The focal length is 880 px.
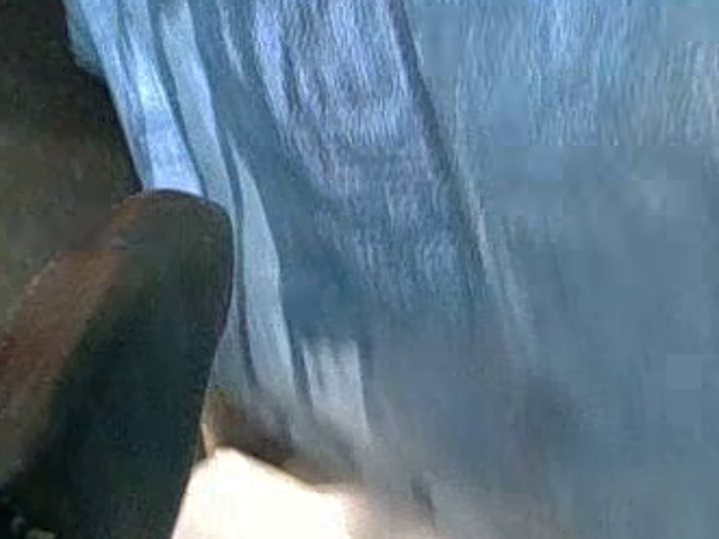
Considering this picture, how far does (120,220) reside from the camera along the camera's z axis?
0.286 feet

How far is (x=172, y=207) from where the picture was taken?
0.092 meters

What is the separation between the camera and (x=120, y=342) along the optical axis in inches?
2.74

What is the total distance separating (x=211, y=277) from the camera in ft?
0.305

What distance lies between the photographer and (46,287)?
74 mm

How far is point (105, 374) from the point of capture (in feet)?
0.219

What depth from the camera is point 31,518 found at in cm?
5.8

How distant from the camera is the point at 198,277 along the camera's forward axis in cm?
8.8
